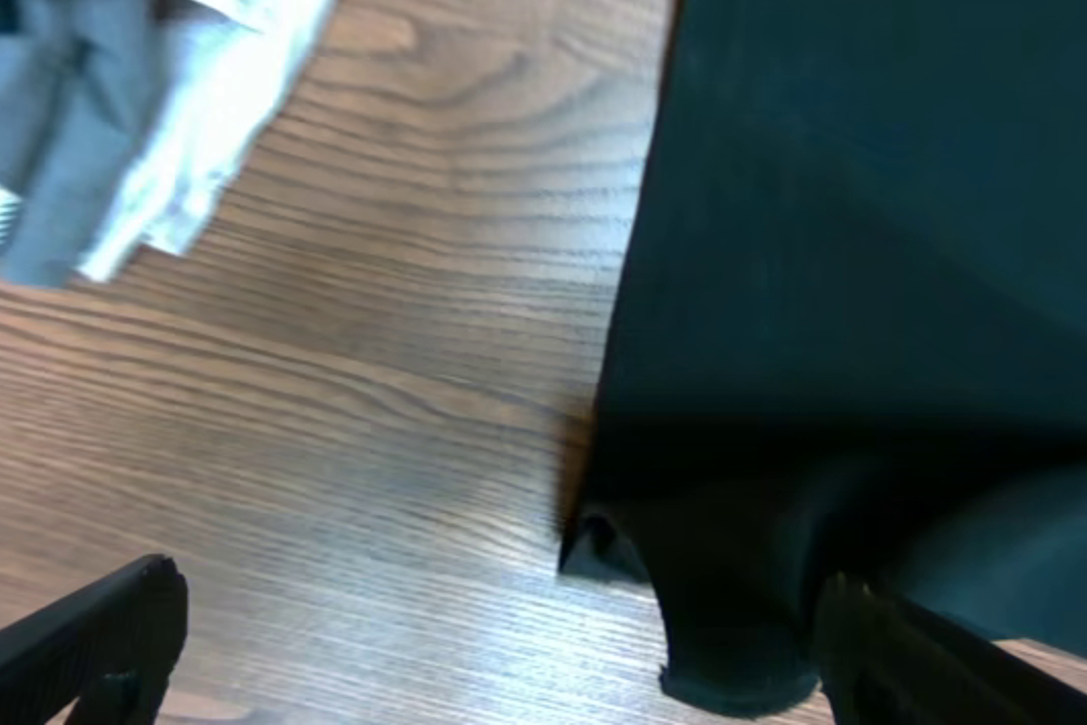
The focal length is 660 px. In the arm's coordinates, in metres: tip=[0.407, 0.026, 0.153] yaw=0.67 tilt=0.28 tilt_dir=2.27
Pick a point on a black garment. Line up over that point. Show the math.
Black garment: at (878, 379)
Where the gripper would land: (504, 373)
Offset right in the picture ≈ 0.143 m
Offset up in the picture ≈ -0.001 m
Picture right, in the arm's axes = (cos(yaw), sin(yaw)) = (cos(0.67), sin(0.67)) = (0.784, 0.621)
Picture up, in the arm's axes = (-sin(yaw), cos(yaw)) = (-0.621, 0.784)
Move = offset right · picture right + offset up · picture up = 0.143 · (0.784, 0.621) + (-0.001) · (-0.621, 0.784) = (0.113, 0.088) m
Target = tip + move = (0.407, 0.026) + (0.113, 0.088) = (0.520, 0.114) m
Distance to move = √(0.113² + 0.088²) = 0.143 m
Lined up already (within 0.02 m)? 0.143 ≥ 0.02, so no
